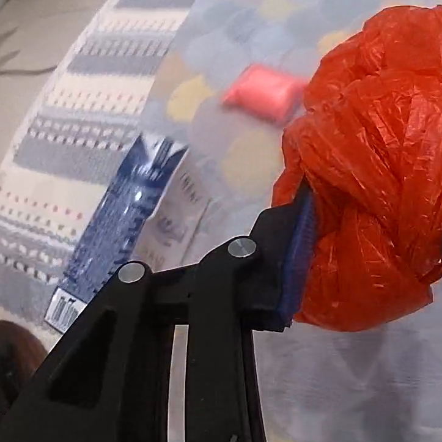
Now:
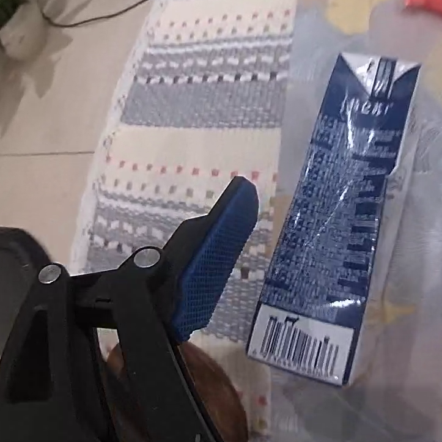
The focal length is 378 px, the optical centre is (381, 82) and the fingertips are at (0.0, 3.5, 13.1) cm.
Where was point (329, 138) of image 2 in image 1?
[118, 190]
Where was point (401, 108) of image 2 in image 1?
[167, 175]
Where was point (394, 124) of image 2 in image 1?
[160, 185]
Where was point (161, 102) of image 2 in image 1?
[42, 153]
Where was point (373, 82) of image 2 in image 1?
[155, 155]
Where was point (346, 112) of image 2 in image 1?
[134, 174]
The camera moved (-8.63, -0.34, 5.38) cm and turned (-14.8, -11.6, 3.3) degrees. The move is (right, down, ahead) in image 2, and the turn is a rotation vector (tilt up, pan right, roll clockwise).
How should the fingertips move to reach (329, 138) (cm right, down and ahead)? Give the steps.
Same point in image 1: (118, 190)
Lens distortion: too large to triangulate
Depth by eye ≈ 15.1 cm
Right of the camera = (x - centre x) × depth / focal length = (329 - 381) × 15.1 / 378 = -2.1 cm
Down from the camera = (y - centre y) × depth / focal length = (138 - 82) × 15.1 / 378 = 2.2 cm
From the fingertips = (right, down, depth) - fingertips = (-2.1, 2.2, 15.1) - (0.0, 3.5, 13.1) = (-2.1, -1.3, 2.0) cm
Between the fingers? no
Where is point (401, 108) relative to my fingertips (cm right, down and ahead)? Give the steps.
Same point in image 1: (167, 175)
Lens distortion: too large to triangulate
Depth by eye ≈ 15.7 cm
Right of the camera = (x - centre x) × depth / focal length = (401 - 381) × 15.7 / 378 = 0.8 cm
Down from the camera = (y - centre y) × depth / focal length = (108 - 82) × 15.7 / 378 = 1.1 cm
From the fingertips = (right, down, depth) - fingertips = (0.8, 1.1, 15.7) - (0.0, 3.5, 13.1) = (0.8, -2.4, 2.6) cm
Between the fingers? no
